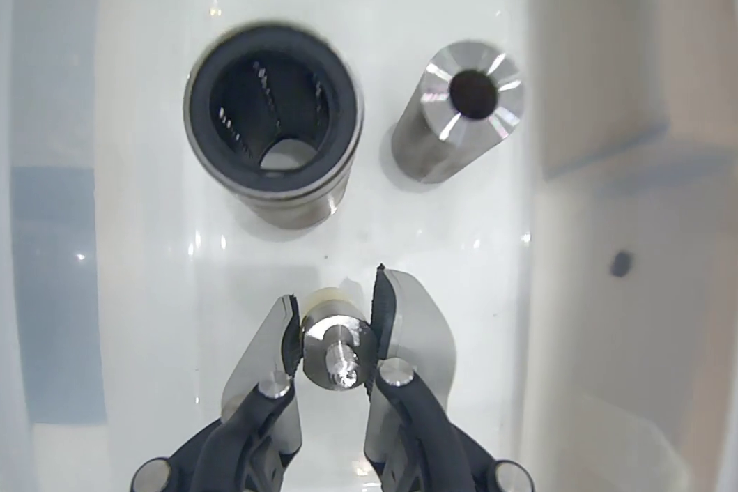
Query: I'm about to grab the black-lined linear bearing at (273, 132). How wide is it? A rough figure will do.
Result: Roughly 50 millimetres.
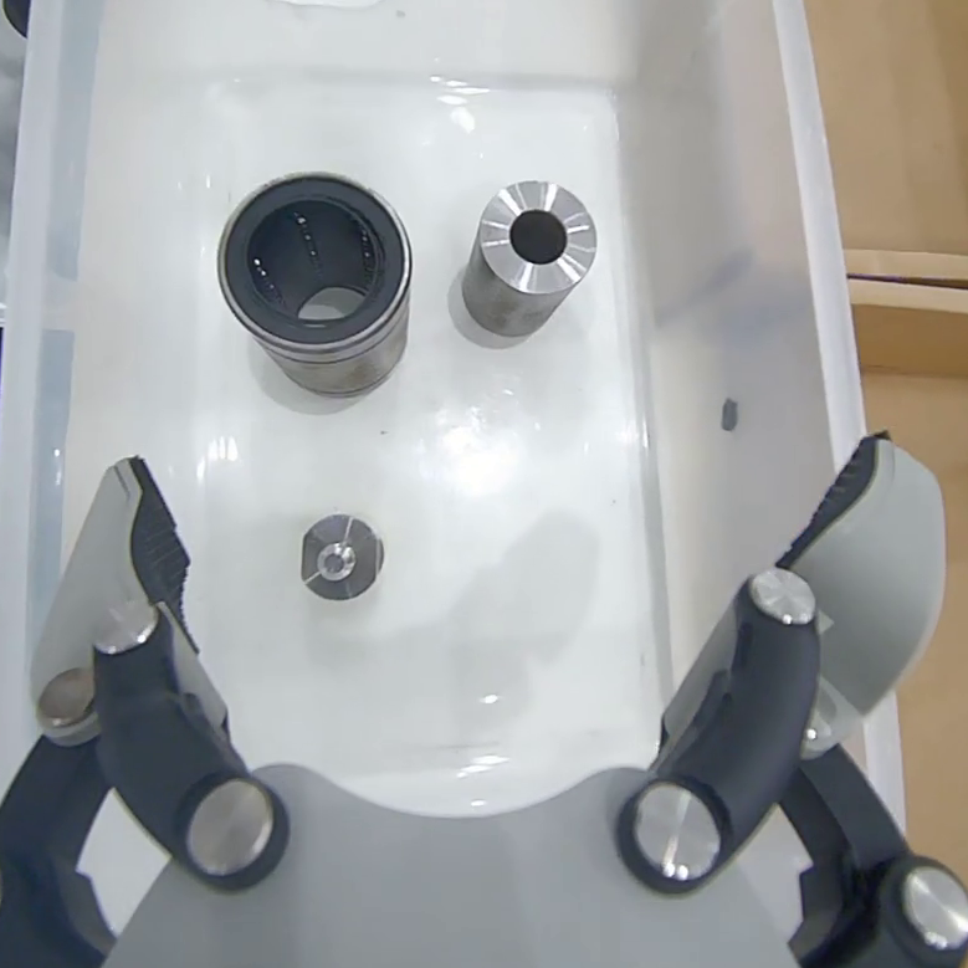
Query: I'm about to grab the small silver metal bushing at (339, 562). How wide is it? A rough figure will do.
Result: Roughly 25 millimetres.
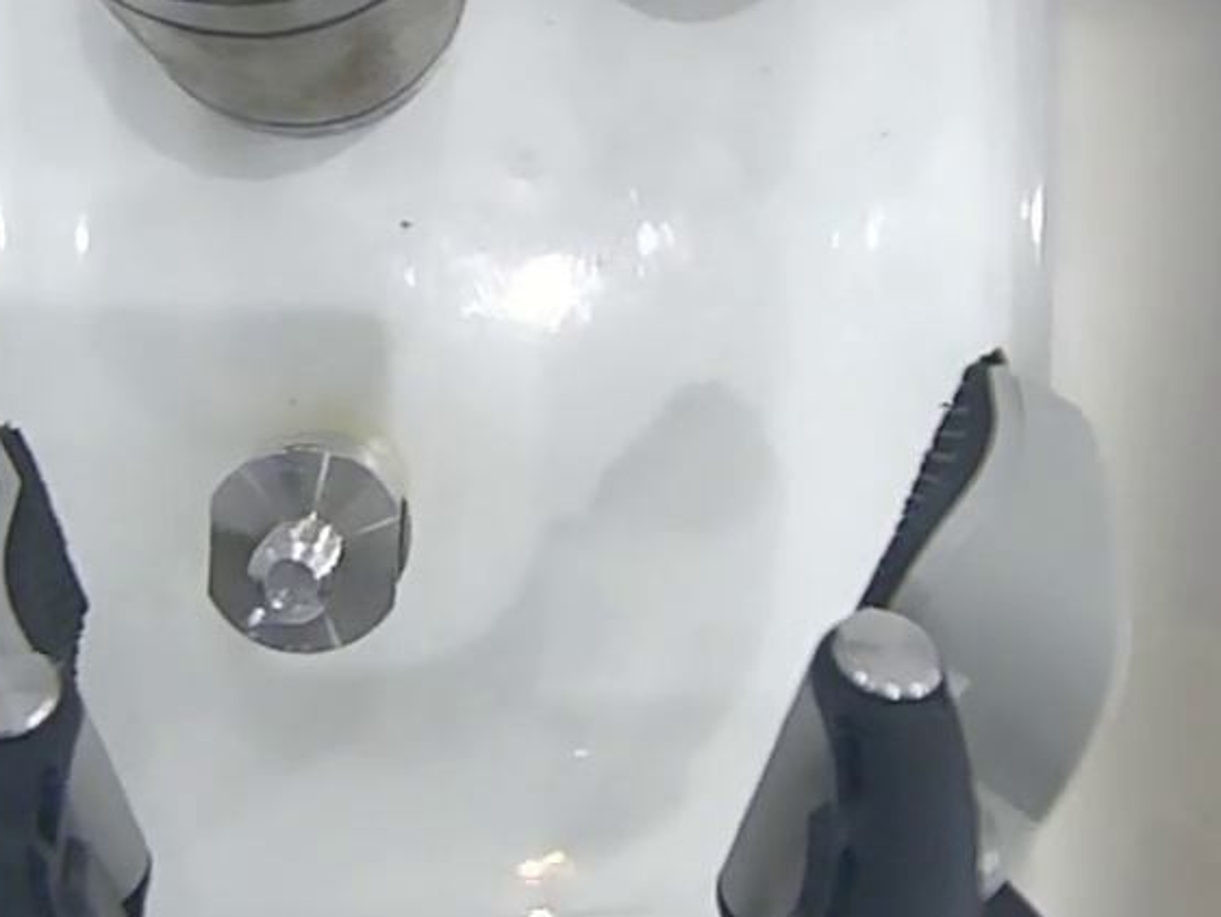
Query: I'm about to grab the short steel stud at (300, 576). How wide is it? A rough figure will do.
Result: Roughly 24 millimetres.
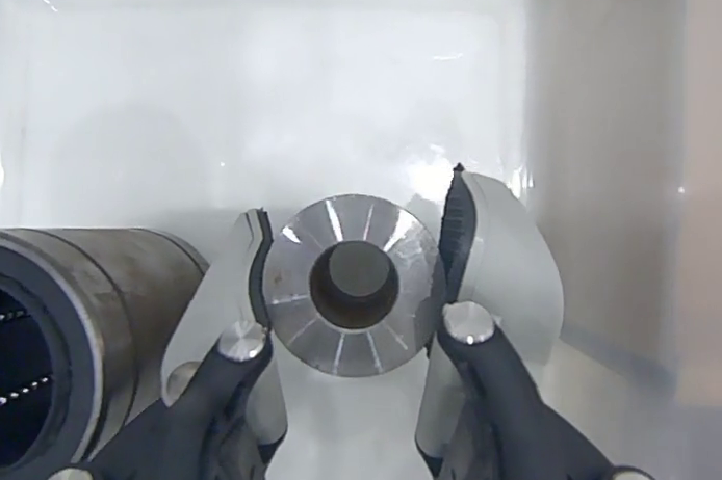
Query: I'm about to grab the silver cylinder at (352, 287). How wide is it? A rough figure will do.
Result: Roughly 38 millimetres.
